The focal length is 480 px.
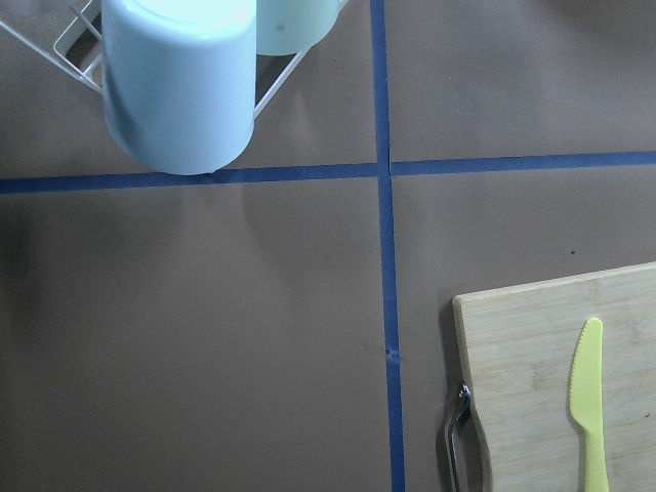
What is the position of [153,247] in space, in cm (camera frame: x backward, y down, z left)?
(-33.4, -0.1, 12.3)

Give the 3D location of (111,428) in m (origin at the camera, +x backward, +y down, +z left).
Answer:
(-0.334, 0.127, 0.152)

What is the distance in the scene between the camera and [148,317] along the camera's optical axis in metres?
0.334

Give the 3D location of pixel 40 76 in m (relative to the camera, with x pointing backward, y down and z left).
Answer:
(-0.328, -0.119, 0.199)

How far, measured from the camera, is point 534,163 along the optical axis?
346mm

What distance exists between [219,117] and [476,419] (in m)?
0.268

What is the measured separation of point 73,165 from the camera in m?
0.330

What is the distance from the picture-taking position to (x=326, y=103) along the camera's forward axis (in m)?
0.338

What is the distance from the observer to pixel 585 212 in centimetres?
34.8

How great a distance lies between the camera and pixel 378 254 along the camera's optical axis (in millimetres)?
342

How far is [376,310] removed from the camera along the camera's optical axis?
343 millimetres

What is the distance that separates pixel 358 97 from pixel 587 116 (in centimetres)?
16.8

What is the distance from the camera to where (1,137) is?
32.7 centimetres

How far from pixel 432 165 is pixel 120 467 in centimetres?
30.8

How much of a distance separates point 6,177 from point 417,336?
12.13 inches

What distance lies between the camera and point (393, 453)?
13.63 inches

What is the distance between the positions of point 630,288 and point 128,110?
0.341 m

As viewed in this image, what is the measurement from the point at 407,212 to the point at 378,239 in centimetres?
2.8
